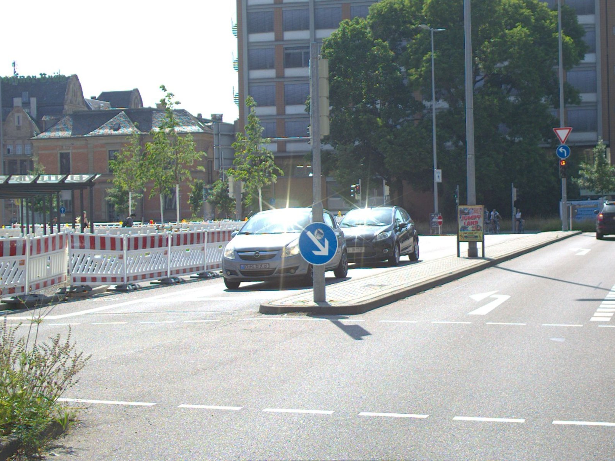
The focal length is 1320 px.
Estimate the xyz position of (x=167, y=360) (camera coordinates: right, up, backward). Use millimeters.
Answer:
(-1373, -1262, -12935)

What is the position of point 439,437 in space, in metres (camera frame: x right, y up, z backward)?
(0.86, -1.35, -8.63)

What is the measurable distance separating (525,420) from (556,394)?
1.32 m

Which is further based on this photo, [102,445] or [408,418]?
[408,418]

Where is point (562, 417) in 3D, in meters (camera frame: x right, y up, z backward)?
(1.84, -1.34, -9.47)

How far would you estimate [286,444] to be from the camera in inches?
331

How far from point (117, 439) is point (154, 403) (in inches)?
65.2

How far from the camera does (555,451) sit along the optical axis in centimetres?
828

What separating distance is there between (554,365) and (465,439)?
375 cm

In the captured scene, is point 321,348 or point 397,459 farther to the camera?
point 321,348

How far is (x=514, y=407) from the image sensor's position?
32.6 feet

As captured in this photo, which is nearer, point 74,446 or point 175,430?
point 74,446

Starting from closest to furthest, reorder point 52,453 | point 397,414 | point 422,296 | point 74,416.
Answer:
point 52,453 → point 74,416 → point 397,414 → point 422,296

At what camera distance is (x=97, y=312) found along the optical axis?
66.2 feet

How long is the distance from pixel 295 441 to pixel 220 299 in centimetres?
1336

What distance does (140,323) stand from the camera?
17568 millimetres

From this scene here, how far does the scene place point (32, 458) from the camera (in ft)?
25.4

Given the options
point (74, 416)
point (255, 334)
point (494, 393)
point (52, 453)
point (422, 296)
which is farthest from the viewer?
point (422, 296)

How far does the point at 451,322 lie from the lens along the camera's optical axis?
16707mm

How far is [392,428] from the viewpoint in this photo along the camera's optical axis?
902cm

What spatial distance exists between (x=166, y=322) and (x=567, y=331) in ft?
17.5

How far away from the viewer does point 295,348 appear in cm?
1402

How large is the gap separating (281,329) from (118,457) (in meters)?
7.99
